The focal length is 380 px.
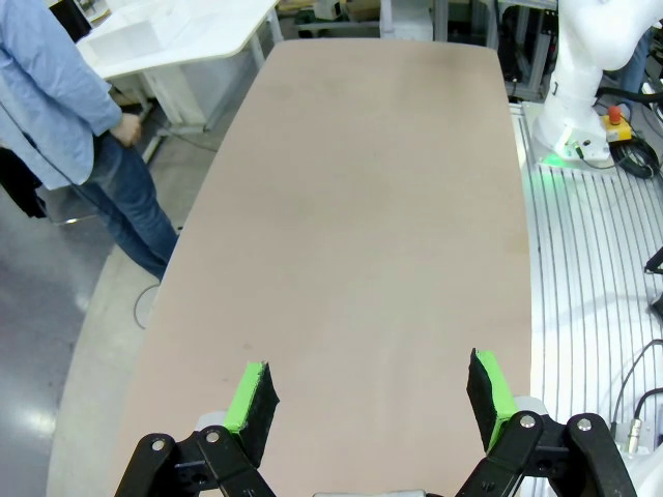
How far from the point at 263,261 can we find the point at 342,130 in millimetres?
318

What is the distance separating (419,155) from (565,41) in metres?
0.454

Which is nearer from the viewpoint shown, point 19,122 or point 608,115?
point 19,122

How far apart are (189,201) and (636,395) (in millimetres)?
2071

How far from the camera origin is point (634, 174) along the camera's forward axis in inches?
30.06

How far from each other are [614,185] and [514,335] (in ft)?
1.984

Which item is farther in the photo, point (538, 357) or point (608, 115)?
point (608, 115)

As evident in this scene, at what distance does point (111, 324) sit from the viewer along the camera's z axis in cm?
165.5

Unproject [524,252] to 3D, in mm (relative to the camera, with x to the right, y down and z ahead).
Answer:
(310, -4, 553)

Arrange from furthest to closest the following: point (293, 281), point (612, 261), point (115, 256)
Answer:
point (115, 256)
point (612, 261)
point (293, 281)

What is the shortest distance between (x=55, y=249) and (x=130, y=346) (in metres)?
1.031

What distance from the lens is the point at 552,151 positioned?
0.816 meters

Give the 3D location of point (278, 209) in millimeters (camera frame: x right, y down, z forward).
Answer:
(-95, -79, 655)

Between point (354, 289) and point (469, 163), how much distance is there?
0.327 metres

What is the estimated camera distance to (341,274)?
57.7 cm

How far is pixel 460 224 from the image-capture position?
59.2 cm

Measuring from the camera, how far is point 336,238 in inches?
23.98

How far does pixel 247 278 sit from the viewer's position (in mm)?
597

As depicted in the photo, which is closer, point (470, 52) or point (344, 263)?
point (344, 263)

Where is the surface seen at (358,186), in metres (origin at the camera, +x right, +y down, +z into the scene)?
(0.047, -0.120, 0.655)

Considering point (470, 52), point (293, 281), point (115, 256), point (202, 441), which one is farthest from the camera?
point (115, 256)

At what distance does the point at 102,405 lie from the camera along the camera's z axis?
144.0cm

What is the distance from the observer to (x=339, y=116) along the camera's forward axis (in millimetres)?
755
